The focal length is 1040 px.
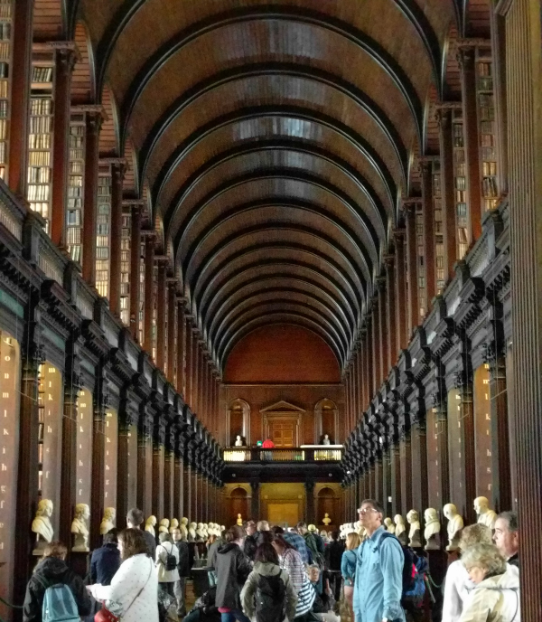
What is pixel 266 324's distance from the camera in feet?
181

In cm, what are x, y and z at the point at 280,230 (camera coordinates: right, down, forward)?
(38, -317, 4122)

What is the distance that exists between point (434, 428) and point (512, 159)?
16.4 metres

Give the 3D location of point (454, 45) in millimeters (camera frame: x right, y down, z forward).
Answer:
(3236, -4667, 18281)

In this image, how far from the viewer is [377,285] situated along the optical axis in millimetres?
34094

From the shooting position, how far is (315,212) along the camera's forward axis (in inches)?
1484

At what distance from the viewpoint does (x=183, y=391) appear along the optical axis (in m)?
37.5

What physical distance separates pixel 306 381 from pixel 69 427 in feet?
123

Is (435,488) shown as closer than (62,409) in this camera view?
No

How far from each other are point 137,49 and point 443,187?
7.64 metres

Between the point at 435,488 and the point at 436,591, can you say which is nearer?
the point at 436,591

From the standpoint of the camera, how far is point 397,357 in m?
28.8

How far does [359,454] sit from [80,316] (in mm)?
24838

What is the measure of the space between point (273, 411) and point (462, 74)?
3741 cm

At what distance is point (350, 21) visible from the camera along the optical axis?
23.7 metres

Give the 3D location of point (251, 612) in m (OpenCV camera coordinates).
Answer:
(-0.16, 2.50, 8.63)

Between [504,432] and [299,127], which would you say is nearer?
[504,432]

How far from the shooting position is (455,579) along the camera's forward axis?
6688 mm

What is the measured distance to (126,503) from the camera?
2320cm

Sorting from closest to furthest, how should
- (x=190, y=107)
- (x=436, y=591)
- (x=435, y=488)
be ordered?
(x=436, y=591)
(x=435, y=488)
(x=190, y=107)

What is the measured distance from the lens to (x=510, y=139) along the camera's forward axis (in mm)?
7117

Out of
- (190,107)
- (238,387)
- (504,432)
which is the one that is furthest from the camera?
(238,387)

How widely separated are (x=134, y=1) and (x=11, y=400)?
32.5ft
